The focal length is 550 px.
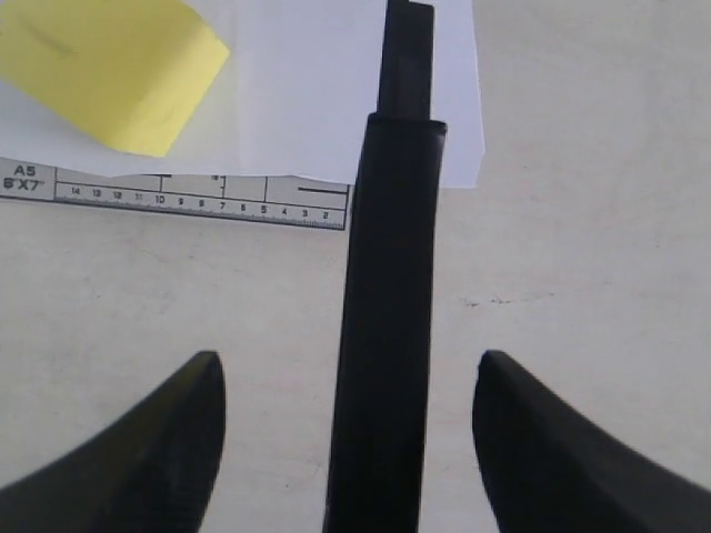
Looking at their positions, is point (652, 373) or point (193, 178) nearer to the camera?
point (193, 178)

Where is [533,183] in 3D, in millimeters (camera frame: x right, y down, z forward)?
(101, -29, 303)

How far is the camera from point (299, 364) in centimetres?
31.3

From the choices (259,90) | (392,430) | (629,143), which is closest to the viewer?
(392,430)

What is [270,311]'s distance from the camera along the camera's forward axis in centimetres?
31.1

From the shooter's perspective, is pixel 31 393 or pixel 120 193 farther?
pixel 31 393

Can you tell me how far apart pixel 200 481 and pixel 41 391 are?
26.2 centimetres

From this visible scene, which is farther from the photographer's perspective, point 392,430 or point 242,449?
point 242,449

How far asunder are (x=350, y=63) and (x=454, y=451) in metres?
0.220

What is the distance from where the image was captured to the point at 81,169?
26.7 cm

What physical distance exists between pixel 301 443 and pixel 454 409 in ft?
0.295

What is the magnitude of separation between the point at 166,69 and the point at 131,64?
0.012 metres

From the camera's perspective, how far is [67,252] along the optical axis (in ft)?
1.012

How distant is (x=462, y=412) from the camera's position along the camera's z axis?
31.4cm

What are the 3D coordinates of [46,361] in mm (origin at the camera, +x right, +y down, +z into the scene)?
(-172, 71, 313)

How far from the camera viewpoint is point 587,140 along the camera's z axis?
300 millimetres

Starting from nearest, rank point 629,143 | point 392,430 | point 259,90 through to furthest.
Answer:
point 392,430
point 259,90
point 629,143

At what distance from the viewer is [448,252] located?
1.006ft

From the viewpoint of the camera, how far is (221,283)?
12.18 inches

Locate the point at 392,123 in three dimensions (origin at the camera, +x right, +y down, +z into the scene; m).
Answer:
(0.007, -0.019, 0.095)

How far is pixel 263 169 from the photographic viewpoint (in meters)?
0.265

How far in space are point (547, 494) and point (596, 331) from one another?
251mm
